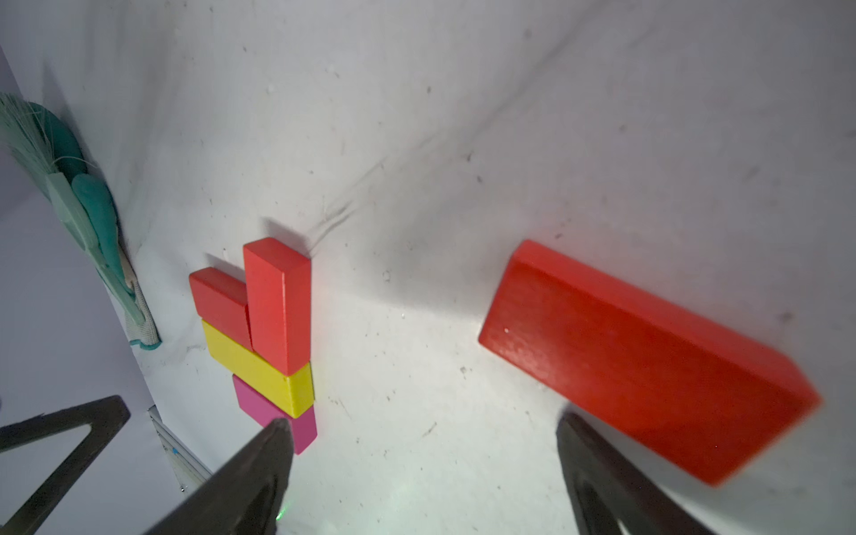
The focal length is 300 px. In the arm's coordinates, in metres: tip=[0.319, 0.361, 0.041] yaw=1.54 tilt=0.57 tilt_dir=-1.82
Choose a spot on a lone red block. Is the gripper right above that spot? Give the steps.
Lone red block: at (649, 366)
Where the gripper would land: (458, 384)
Gap right in the picture ≈ 0.051 m
Gap up in the picture ≈ 0.039 m
Picture right, in the arm's axes = (cos(yaw), sin(yaw)) = (cos(1.54), sin(1.54)) = (0.031, 1.000)
Picture up, in the arm's axes = (-sin(yaw), cos(yaw)) = (-1.000, 0.031)
Move = gap right × picture right + gap up × picture up = 0.051 × (0.031, 1.000) + 0.039 × (-1.000, 0.031) = (-0.037, 0.052) m
New position = tip + move = (0.319, 0.361) + (-0.037, 0.052) = (0.282, 0.413) m
Distance to move = √((-0.037)² + 0.052²) = 0.064 m
Lined up (within 0.02 m)? 0.064 ≥ 0.02, so no
